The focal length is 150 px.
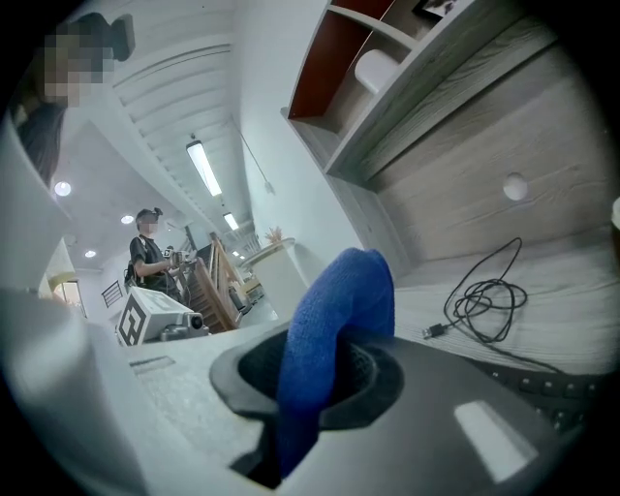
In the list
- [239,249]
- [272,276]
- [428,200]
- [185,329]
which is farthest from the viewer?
[239,249]

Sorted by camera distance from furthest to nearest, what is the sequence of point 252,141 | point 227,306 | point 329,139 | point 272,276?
point 227,306
point 252,141
point 272,276
point 329,139

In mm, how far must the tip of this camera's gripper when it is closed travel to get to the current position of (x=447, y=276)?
317

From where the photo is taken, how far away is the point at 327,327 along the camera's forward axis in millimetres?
72

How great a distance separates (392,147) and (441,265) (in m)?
0.302

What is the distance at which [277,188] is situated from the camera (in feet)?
4.038

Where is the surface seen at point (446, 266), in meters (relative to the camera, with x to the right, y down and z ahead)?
(0.309, 0.045, 0.265)

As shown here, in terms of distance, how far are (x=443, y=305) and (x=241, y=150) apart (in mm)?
2439

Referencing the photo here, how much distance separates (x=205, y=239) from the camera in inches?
149.79

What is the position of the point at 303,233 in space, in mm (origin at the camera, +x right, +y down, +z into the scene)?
(-65, -109, 1198)

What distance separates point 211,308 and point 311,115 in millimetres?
2544

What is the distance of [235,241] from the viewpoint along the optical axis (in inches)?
155.77

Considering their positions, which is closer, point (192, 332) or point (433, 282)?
point (192, 332)

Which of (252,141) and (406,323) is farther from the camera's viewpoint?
(252,141)

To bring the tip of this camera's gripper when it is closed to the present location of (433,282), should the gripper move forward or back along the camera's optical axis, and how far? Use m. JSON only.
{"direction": "forward", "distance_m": 0.145}

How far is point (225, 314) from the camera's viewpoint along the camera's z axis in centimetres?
182.4

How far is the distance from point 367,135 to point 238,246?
4343 mm

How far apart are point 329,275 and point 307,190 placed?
82.3cm

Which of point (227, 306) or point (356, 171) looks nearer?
point (356, 171)

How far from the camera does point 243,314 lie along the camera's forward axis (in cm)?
292.5

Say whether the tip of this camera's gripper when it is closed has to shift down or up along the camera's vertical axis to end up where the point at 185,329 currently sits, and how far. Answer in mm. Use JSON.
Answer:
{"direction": "down", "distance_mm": 48}

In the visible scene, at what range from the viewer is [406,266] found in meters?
0.379

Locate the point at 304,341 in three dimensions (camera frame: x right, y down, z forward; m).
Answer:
(-0.004, 0.049, 0.068)

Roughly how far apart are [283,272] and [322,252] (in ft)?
1.040

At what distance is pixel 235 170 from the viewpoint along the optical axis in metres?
2.441

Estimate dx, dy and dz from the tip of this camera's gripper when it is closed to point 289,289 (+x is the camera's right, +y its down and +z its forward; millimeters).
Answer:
(-155, 251, 921)

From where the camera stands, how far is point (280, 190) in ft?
3.911
